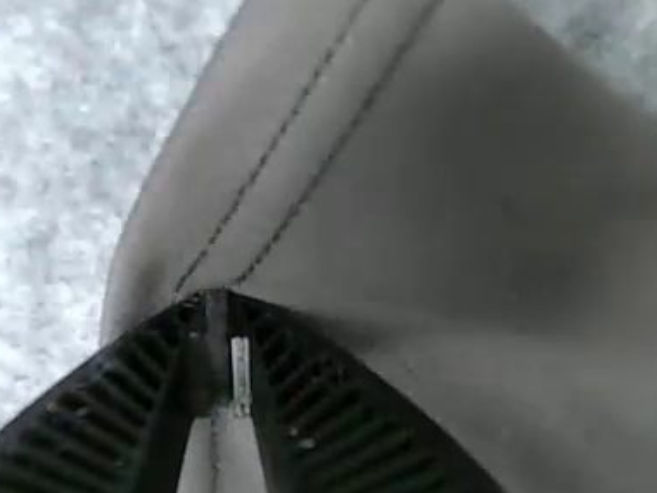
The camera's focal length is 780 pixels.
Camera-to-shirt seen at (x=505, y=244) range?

119 mm

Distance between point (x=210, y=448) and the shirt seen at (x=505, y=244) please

58 mm

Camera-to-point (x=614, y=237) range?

120 mm

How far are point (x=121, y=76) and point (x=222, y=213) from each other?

24 mm

